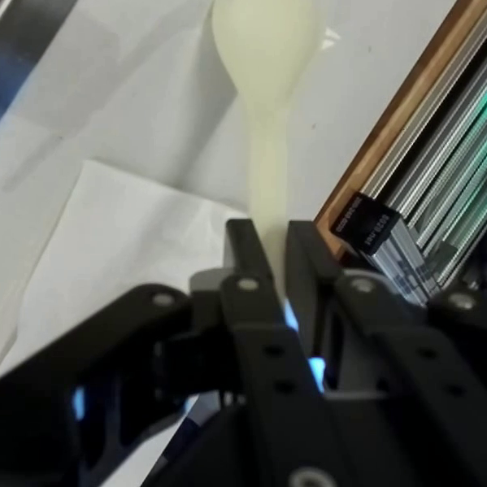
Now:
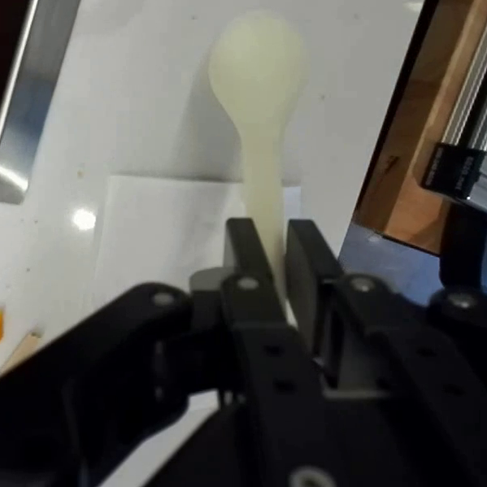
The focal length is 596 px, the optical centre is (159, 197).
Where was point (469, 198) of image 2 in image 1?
[373, 254]
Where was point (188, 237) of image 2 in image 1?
[142, 252]
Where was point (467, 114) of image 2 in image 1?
[391, 171]
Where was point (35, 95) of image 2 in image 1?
[33, 26]
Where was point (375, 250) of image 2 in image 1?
hidden
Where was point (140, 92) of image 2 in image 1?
[153, 63]
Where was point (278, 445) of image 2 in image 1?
on the gripper
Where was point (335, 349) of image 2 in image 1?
on the gripper
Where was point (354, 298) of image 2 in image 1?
on the gripper
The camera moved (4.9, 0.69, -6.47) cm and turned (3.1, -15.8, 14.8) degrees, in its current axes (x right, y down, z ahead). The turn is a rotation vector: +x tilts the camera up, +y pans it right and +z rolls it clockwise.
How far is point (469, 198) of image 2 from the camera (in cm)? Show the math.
Match in image 1: (373, 254)
Lens distortion: small
Without the rotation = (373, 254) rotated by (-3.1, 15.8, -14.8) degrees = (599, 209)
Parallax in x = 599 - 469 = 130 px
Pixels from centre = 599 - 159 = 440 px
Depth = (focal length * move right - pixels from centre * move ahead) / parallax = (596 * 4.9 - 440 * (-6.47)) / 130 = (2920.4 - (-2846.8)) / 130 = 5767.2 / 130 = 44.4 cm
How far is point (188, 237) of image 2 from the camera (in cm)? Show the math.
Match in image 1: (142, 252)
Lens distortion: small
Without the rotation = (142, 252) rotated by (-3.1, 15.8, -14.8) degrees = (328, 268)
Parallax in x = 328 - 188 = 140 px
Pixels from centre = 328 - 159 = 169 px
Depth = (focal length * move right - pixels from centre * move ahead) / parallax = (596 * 4.9 - 169 * (-6.47)) / 140 = (2920.4 - (-1093.43)) / 140 = 4013.83 / 140 = 28.7 cm
